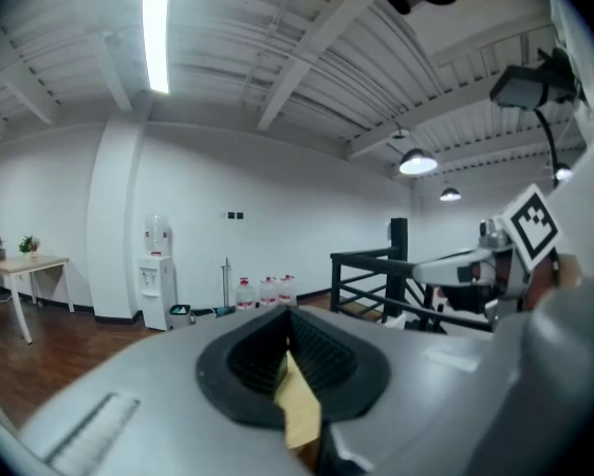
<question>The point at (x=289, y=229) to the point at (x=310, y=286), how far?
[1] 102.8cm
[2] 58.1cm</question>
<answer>1</answer>
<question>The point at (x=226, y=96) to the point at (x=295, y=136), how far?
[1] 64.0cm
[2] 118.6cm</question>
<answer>2</answer>
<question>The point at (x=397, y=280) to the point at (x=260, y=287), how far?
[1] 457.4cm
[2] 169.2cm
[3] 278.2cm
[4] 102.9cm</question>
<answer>2</answer>
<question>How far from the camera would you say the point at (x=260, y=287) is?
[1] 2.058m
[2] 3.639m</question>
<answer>1</answer>
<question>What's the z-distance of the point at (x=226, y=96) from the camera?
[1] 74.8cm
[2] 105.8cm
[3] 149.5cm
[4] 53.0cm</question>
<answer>3</answer>
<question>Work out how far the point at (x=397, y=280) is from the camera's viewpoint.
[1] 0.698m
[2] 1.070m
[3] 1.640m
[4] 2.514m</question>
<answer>3</answer>
